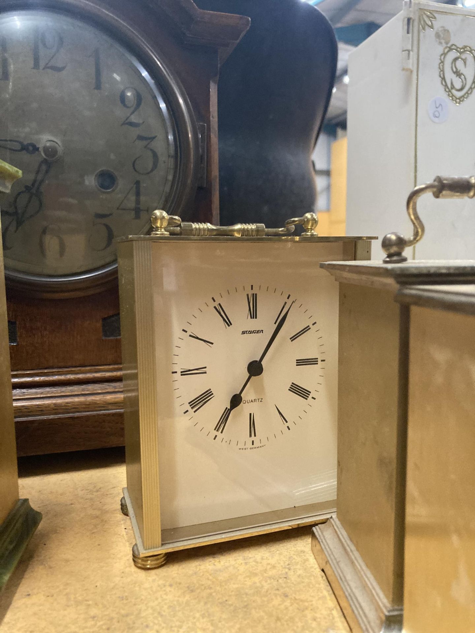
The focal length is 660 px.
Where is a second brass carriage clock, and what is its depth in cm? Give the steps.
Location: (229, 381)
Edges: (214, 540), (242, 224)
Apparent size = √((242 - 214)² + (540 - 224)²) = 317 px
Physical size ≈ 14.3 cm
Depth = focal length · physical size / apparent size = 660 · 14.3 / 317 = 29.8 cm
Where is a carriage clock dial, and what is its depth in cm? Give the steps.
Location: (251, 365)
Edges: (222, 443), (275, 286)
Apparent size = √((275 - 222)² + (443 - 286)²) = 166 px
Physical size ≈ 7.5 cm
Depth = focal length · physical size / apparent size = 660 · 7.5 / 166 = 29.8 cm
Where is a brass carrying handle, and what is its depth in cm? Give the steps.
Location: (232, 230)
Edges: (152, 226), (316, 228)
Apparent size = √((316 - 152)² + (228 - 226)²) = 164 px
Physical size ≈ 7.3 cm
Depth = focal length · physical size / apparent size = 660 · 7.3 / 164 = 29.4 cm
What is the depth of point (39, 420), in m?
0.36
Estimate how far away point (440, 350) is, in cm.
20.9
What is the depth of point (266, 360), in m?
0.30
